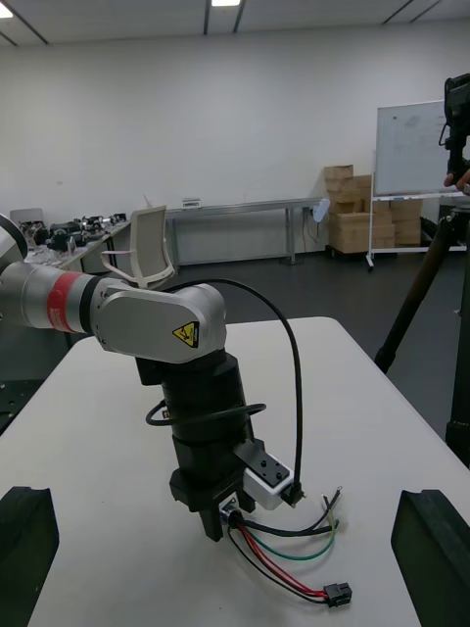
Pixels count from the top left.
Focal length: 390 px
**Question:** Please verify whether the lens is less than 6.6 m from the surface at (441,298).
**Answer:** Yes

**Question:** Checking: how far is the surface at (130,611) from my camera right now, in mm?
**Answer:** 368 mm

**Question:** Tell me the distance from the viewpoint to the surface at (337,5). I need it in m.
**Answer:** 3.837 m

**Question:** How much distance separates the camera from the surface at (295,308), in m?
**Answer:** 3.390 m

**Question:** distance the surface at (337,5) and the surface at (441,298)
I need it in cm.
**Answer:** 310.8 cm

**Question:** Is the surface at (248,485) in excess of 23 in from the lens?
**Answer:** No

